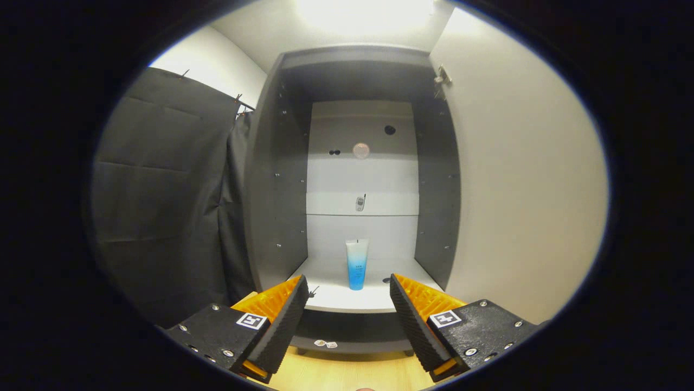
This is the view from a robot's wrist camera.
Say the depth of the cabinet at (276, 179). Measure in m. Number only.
0.335
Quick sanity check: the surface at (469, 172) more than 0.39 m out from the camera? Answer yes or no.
no
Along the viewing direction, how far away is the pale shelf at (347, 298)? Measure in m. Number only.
0.296
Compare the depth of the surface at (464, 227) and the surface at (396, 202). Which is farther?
surface at (396, 202)
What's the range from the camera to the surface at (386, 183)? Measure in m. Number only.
0.502
